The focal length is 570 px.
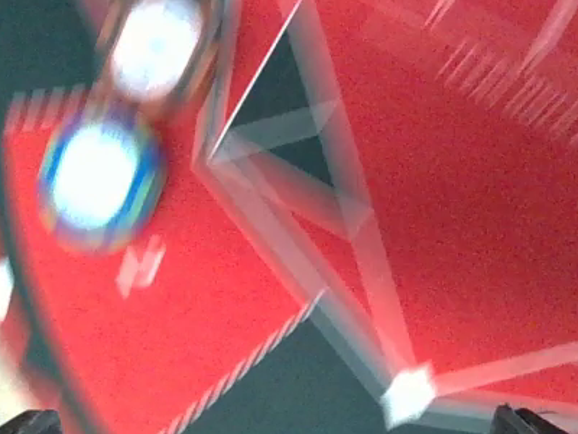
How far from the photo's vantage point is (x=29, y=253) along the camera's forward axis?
0.202 meters

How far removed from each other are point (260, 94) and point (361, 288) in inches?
3.04

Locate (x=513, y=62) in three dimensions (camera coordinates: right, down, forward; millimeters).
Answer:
(78, -53, 199)

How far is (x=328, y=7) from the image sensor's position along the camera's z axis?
0.671 ft

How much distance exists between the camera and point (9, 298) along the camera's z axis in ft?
0.659

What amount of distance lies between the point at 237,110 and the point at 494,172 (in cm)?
9.2

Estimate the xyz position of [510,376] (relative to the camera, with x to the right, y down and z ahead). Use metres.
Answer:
(0.075, 0.054, 0.190)

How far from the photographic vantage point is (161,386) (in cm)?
19.5

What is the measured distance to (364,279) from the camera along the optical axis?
0.641 ft

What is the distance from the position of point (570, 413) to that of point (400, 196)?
0.092 metres

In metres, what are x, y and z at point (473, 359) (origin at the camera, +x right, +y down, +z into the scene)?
(0.062, 0.048, 0.191)

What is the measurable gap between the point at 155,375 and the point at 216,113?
3.76 inches

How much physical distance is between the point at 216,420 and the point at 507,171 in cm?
13.3

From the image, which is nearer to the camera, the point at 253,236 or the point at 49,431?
the point at 49,431

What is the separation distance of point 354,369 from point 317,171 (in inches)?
2.75

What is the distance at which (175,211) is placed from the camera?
201mm

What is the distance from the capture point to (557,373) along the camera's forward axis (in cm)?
18.9

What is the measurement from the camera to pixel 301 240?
0.648 ft

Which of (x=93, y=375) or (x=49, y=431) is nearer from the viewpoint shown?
(x=49, y=431)

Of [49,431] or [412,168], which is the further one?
[412,168]

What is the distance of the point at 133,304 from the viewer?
198 millimetres
